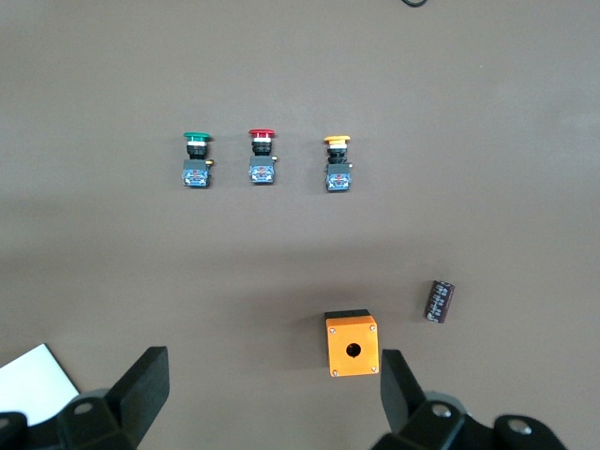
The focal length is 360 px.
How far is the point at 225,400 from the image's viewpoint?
0.601 metres

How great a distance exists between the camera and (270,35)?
535 millimetres

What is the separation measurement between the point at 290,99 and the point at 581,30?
0.452m

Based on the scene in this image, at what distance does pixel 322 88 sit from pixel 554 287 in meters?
0.494

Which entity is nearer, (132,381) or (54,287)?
(132,381)

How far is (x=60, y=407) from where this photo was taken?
1.808ft

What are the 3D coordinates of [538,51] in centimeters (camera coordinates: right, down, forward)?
(35.9, -26.7, 54.6)

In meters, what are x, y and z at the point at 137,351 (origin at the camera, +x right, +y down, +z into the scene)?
(-0.269, 0.204, 0.588)

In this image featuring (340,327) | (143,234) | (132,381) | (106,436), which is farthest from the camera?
(143,234)

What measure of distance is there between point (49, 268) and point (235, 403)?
37.1cm

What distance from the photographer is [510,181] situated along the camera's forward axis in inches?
22.37

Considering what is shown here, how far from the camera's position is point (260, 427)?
0.608m

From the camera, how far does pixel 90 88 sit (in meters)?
0.539

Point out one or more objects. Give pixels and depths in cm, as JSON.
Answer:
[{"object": "green button", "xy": [195, 159], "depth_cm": 53.2}]

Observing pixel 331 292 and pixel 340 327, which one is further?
pixel 331 292

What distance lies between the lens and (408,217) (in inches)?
22.52

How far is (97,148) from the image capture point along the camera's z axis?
550mm

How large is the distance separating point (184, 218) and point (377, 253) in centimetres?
30.9
